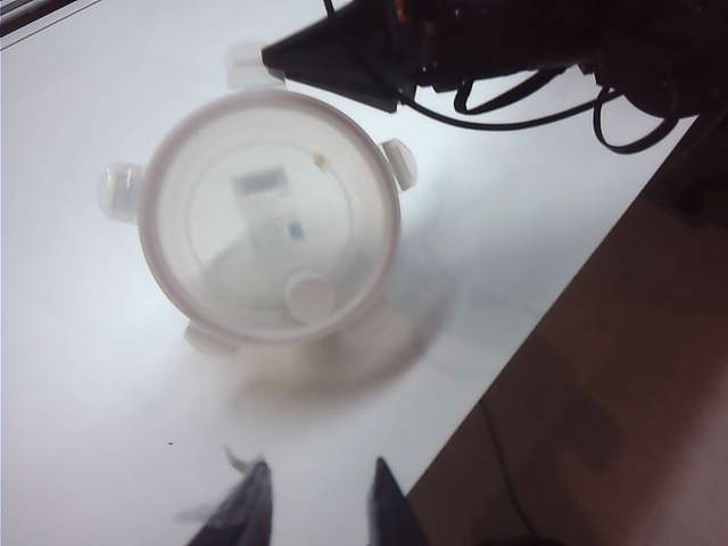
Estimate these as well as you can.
Question: How much distance lies between the spot at <29, 27> and the lid located at <286, 245>, point to point?
A) 40.7 centimeters
B) 64.3 centimeters
C) 25.7 centimeters
D) 16.3 centimeters
Answer: A

Question: i need the depth for the lid located at <286, 245>
A) 22.5 centimeters
B) 35.1 centimeters
Answer: B

Question: So how far away from us is the spot at <594, 344> in this picture?
A) 122.6 centimeters
B) 220.5 centimeters
C) 37.9 centimeters
D) 68.2 centimeters
Answer: A

Question: Find the distance between the spot at <243, 325> and the camera.
A) 21.3 centimeters
B) 31.1 centimeters
C) 45.5 centimeters
Answer: B

Question: Is the spot at <700, 192> farther from the camera than the spot at <582, 465>, or is it the other way around?
A) the spot at <700, 192>
B) the spot at <582, 465>
Answer: A

Question: How far off is the spot at <349, 519> from whoever took this picture?
A) 33.9 centimeters
B) 67.8 centimeters
Answer: A

Question: nearer the camera? the spot at <380, 347> or the spot at <29, 27>
A) the spot at <380, 347>
B) the spot at <29, 27>
Answer: A

Question: how far away is the spot at <582, 465> from the spot at <700, 192>
A) 231.6 centimeters
B) 54.7 centimeters
C) 88.5 centimeters
D) 143.2 centimeters
Answer: C

